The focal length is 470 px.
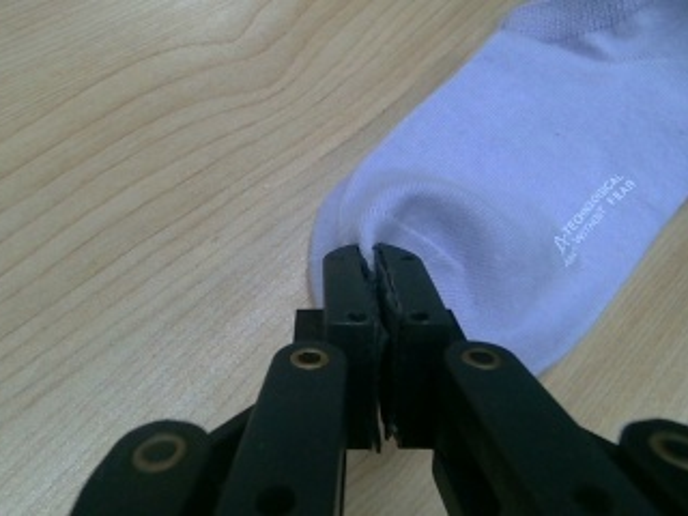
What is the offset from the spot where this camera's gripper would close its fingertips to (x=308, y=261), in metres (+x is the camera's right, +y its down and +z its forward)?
(-0.015, -0.007, 0.028)

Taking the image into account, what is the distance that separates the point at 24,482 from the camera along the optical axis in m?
0.11

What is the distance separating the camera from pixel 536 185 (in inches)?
6.07

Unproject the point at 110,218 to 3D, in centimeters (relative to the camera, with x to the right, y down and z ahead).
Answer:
(-7.1, -1.2, 13.8)

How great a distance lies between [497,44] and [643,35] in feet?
0.19

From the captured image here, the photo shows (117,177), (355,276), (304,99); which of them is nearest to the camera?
(355,276)

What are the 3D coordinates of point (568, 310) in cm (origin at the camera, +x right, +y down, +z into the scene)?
(6.2, 1.5, 13.3)

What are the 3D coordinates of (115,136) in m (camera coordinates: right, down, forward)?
(-0.075, -0.040, 0.148)

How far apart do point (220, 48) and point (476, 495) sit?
16.3cm

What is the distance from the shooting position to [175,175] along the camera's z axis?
0.480 ft

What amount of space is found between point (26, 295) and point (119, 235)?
0.097 ft

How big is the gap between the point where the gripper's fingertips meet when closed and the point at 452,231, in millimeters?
31

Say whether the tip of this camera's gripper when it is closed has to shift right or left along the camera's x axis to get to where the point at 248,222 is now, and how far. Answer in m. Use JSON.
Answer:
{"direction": "left", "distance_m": 0.034}

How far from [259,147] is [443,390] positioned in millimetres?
109

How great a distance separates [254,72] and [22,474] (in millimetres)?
141

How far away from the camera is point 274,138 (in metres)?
0.16

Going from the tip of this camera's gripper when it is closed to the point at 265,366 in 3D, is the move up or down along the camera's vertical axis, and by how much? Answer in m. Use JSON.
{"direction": "down", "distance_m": 0.023}

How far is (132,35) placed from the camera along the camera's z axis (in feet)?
0.54

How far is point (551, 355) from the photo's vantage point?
5.05 inches

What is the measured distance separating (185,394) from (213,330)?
0.02 m

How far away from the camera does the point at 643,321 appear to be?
5.99 inches

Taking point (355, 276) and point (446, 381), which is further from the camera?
point (355, 276)

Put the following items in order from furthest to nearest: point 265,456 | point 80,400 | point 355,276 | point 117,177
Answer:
point 117,177 > point 80,400 > point 355,276 > point 265,456

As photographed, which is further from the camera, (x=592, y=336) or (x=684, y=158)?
(x=684, y=158)

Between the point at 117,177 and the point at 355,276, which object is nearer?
the point at 355,276

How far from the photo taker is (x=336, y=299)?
86 mm

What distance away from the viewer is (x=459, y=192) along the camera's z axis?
12.7cm
